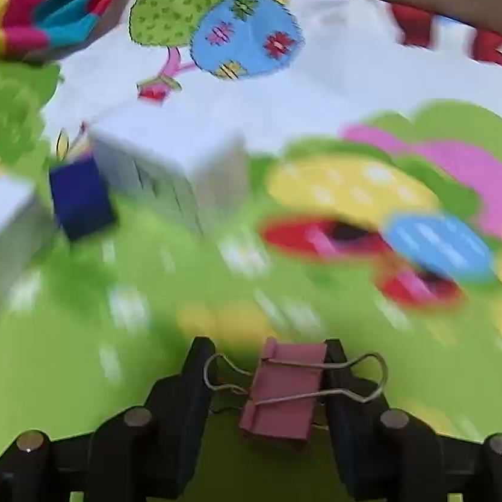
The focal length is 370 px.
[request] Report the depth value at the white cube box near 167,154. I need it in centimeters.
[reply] It's 14.4 cm away.
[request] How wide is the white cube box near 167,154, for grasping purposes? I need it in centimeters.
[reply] It's about 4.9 cm across.
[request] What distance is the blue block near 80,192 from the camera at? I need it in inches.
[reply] Close to 6.4 in.
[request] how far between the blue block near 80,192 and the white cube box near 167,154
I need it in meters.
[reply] Close to 0.054 m.
